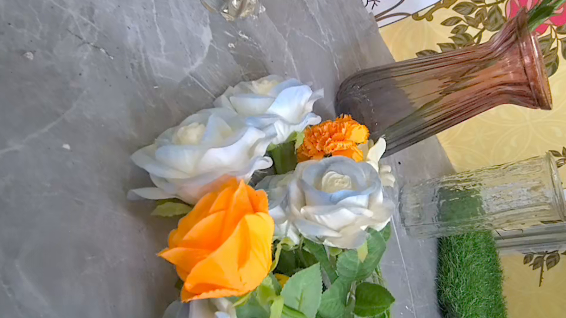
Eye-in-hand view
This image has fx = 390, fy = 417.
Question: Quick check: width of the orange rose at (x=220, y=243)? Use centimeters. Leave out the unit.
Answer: 5.6

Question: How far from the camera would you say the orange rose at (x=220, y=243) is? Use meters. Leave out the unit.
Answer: 0.204

